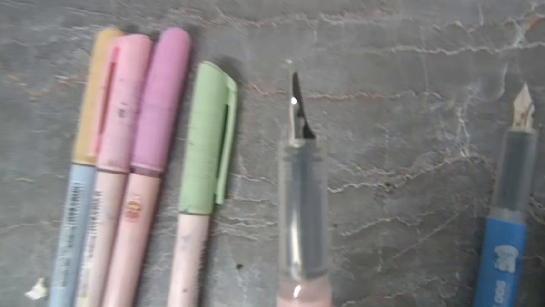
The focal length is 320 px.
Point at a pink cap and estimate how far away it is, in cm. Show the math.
Location: (161, 97)
Endpoints: (146, 168), (175, 27)
Size in pixels = sqrt((175 - 146)**2 + (168 - 27)**2) = 144 px
Real size ~ 5.9 cm
Distance from the camera = focal length * real size / size in pixels = 320 * 5.9 / 144 = 13.1 cm
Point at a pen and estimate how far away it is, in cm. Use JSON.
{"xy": [212, 122], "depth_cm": 13.3}
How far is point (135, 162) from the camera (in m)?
0.137
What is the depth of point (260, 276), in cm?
13.2
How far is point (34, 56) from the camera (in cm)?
16.9
